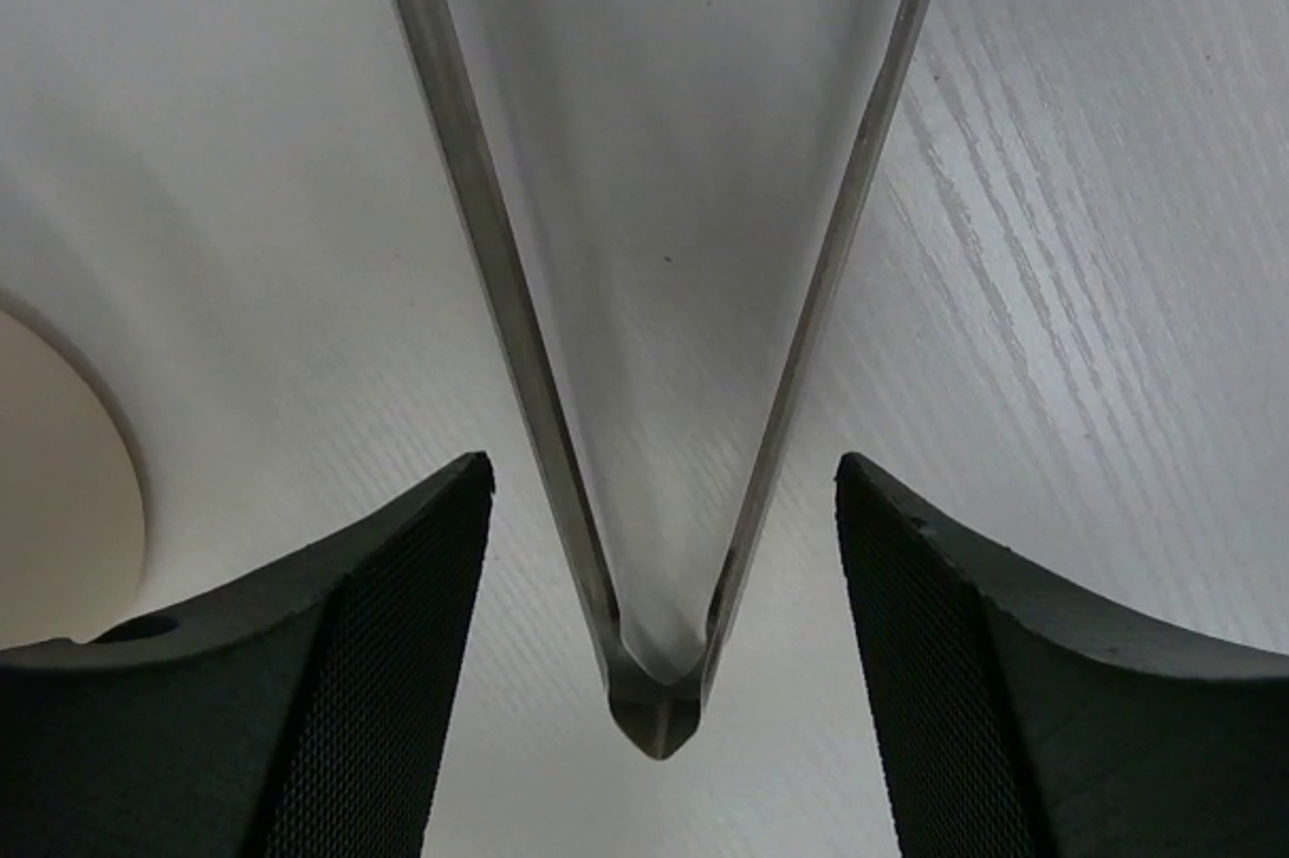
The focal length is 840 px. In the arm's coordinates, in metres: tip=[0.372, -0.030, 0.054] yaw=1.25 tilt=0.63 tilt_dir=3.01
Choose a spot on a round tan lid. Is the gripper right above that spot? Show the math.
Round tan lid: at (73, 527)
Going straight down, the gripper lands at: (684, 402)
Gap right in the picture ≈ -0.135 m
Gap up in the picture ≈ -0.029 m
Picture right, in the arm's axes = (cos(yaw), sin(yaw)) = (cos(1.25), sin(1.25)) = (0.315, 0.949)
Picture up, in the arm's axes = (-sin(yaw), cos(yaw)) = (-0.949, 0.315)
Move = gap right * picture right + gap up * picture up = -0.135 * (0.315, 0.949) + (-0.029) * (-0.949, 0.315) = (-0.015, -0.137) m
New position = tip + move = (0.372, -0.030) + (-0.015, -0.137) = (0.357, -0.167) m
Distance to move = sqrt((-0.015)^2 + (-0.137)^2) = 0.138 m
Lined up (within 0.02 m)? 0.138 >= 0.02, so no
